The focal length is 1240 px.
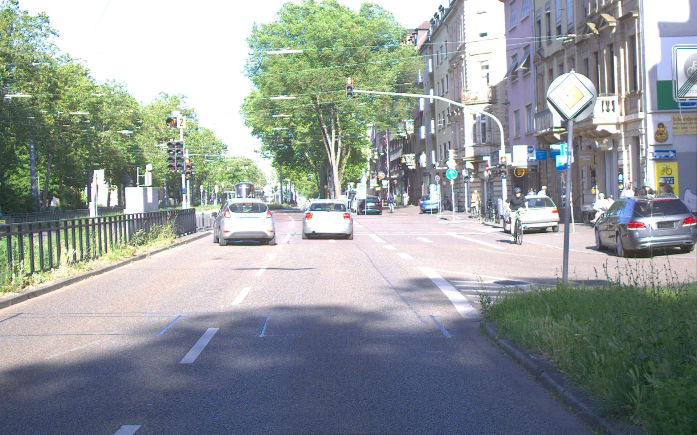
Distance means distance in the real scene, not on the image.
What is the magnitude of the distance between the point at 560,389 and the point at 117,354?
173 inches

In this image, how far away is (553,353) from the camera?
423 inches

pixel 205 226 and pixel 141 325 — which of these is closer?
pixel 141 325

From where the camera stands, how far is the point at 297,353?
11.8m

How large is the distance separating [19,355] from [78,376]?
1493 mm

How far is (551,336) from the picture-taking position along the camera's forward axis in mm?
11031

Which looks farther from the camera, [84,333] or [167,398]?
[84,333]

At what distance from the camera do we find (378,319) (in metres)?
15.1

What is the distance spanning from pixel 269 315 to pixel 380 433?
7.71m

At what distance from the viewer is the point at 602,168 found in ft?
174

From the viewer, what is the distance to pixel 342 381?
9.94m

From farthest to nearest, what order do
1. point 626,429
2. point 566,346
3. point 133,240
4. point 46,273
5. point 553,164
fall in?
point 553,164, point 133,240, point 46,273, point 566,346, point 626,429

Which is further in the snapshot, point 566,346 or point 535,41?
point 535,41

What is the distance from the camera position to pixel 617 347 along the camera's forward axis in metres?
8.82

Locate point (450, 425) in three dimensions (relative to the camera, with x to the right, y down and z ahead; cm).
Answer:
(68, 139, 817)

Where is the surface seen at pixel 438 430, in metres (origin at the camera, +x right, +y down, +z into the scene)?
(0.59, 1.39, 7.97)

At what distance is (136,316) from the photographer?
15311 mm

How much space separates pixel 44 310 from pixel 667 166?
31.3 metres

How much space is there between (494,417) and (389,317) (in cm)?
671

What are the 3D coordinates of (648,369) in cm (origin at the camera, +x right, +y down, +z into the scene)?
(187, 96, 768)

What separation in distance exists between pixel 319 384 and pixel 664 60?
35.9 meters

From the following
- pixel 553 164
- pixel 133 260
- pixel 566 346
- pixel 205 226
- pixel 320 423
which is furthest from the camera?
pixel 553 164

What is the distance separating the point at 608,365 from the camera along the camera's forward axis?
345 inches
